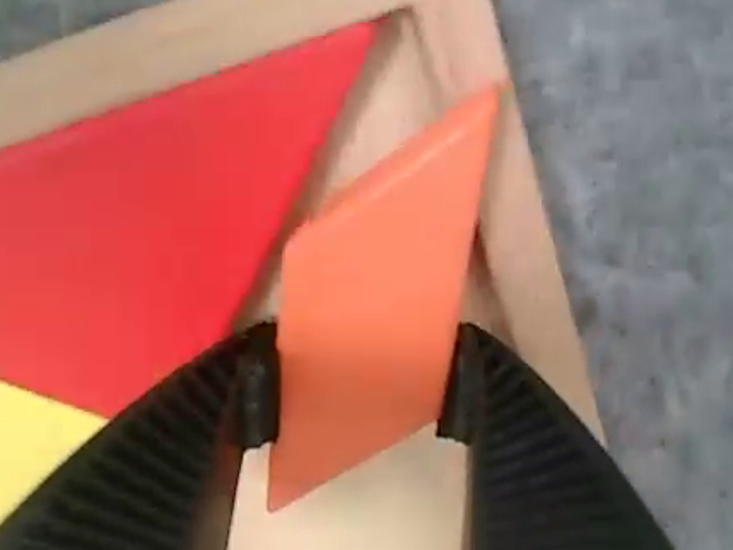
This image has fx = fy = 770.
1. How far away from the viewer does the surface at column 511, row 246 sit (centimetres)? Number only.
13.1
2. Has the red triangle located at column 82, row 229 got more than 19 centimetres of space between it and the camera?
No.
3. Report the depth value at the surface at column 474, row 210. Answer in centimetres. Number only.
11.5
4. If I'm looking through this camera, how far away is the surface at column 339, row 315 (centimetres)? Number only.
11.9
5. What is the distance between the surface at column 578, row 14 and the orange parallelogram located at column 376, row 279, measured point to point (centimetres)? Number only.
5.1
